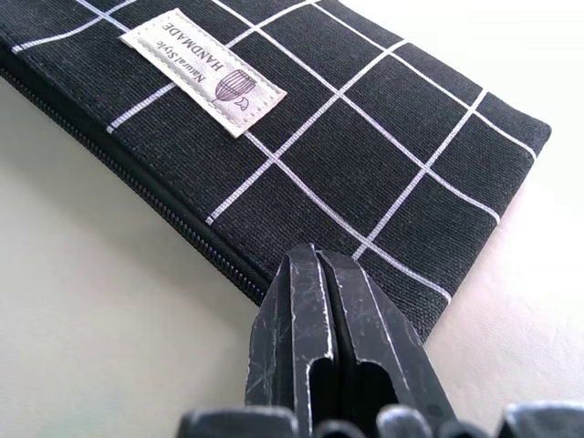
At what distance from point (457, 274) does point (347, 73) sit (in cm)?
8.3

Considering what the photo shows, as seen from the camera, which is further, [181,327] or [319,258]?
[181,327]

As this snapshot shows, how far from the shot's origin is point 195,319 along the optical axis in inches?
4.42

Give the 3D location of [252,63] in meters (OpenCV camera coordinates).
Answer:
(-0.013, -0.057, 0.131)

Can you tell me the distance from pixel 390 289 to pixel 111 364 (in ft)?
0.27

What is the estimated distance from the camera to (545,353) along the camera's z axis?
116 millimetres

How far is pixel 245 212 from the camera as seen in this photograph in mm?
106

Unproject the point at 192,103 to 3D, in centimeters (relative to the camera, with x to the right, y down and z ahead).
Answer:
(-3.1, -3.8, 11.9)

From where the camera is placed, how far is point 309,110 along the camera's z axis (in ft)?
0.41

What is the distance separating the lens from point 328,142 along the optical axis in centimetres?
12.1

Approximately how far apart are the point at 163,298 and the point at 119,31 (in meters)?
0.10

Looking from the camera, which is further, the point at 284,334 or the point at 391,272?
the point at 391,272

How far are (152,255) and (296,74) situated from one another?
0.08 m

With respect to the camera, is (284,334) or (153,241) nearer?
(284,334)

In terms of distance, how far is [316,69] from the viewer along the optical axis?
0.443 ft

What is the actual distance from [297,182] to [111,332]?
0.237 ft

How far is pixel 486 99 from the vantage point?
0.478 feet

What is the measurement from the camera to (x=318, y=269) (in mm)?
75

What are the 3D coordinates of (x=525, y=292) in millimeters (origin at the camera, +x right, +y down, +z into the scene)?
(85, 26, 127)

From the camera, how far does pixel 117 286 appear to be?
4.45 inches

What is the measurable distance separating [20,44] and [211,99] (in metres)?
0.07
